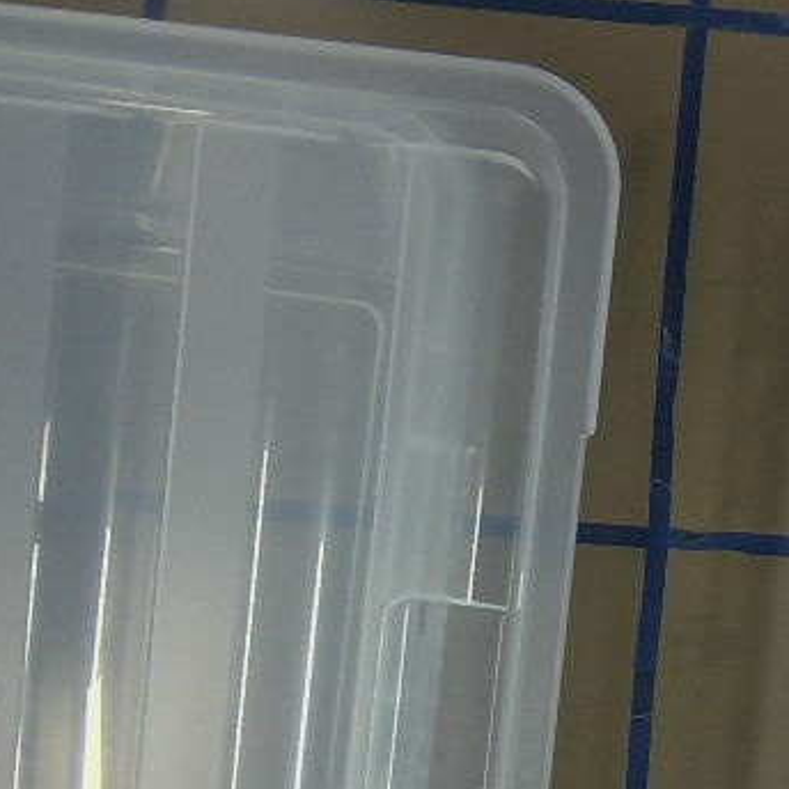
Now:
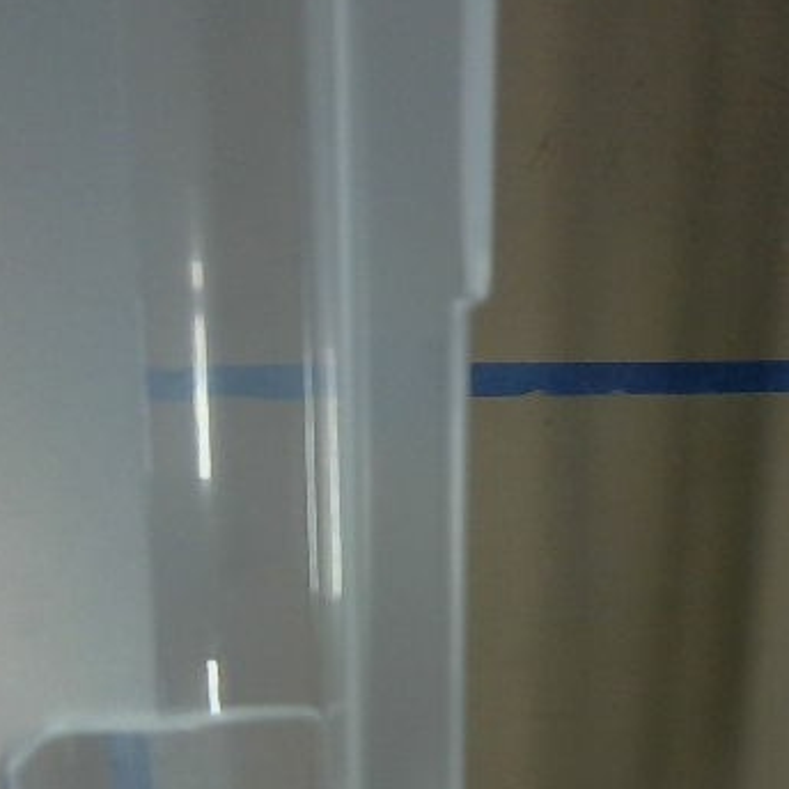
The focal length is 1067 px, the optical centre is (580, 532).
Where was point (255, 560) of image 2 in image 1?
[730, 655]
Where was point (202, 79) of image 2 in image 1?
[742, 372]
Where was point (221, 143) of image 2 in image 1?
[747, 407]
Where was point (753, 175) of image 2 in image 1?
out of view
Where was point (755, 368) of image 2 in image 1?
out of view
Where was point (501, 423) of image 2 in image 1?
out of view
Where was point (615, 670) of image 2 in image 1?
out of view
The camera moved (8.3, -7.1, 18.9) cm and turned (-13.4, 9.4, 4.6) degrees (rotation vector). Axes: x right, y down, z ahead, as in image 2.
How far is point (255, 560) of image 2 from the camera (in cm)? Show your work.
Match in image 1: (730, 655)
Lens distortion: small
With the camera's turn undone = (730, 655) rotated by (13.4, -9.4, -4.6) degrees = (553, 399)
Disparity in x = 553 - 255 = 298 px
Pixels from centre = 553 - 580 = -27 px
Depth = (focal length * move right - pixels from centre * move ahead) / disparity = (1067 * 8.3 - (-27) * 18.9) / 298 = (8856.1 - (-510.3)) / 298 = 9366.4 / 298 = 31.4 cm
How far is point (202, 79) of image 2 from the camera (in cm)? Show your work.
Match in image 1: (742, 372)
Lens distortion: small
With the camera's turn undone = (742, 372) rotated by (13.4, -9.4, -4.6) degrees = (545, 99)
Disparity in x = 545 - 202 = 343 px
Pixels from centre = 545 - 580 = -35 px
Depth = (focal length * move right - pixels from centre * move ahead) / disparity = (1067 * 8.3 - (-35) * 18.9) / 343 = (8856.1 - (-661.5)) / 343 = 9517.6 / 343 = 27.7 cm
